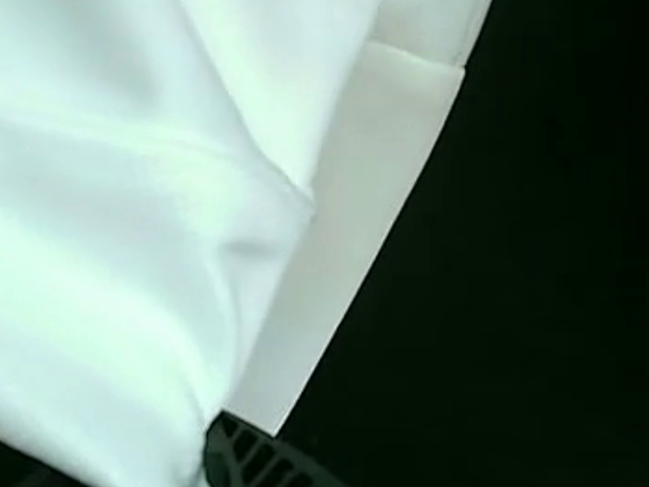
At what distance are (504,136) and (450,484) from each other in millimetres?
83

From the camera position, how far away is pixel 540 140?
177mm

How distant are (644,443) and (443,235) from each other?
7.2 centimetres

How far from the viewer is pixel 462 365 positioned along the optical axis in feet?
0.63

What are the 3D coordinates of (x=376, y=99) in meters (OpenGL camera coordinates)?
(0.010, 0.027, -0.163)

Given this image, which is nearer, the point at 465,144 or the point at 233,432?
the point at 233,432

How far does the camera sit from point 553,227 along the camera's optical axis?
0.601 ft

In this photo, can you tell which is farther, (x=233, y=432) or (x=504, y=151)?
(x=504, y=151)

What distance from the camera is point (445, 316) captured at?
188 millimetres

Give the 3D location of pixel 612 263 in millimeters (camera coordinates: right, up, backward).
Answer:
(60, -4, -187)

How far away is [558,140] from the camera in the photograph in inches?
7.01

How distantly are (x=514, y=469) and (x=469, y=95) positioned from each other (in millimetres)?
89

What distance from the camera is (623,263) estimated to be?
18.8 cm

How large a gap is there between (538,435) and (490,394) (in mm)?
16

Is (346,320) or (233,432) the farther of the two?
(346,320)

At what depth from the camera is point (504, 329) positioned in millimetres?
189

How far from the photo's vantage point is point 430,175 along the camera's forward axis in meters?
0.17

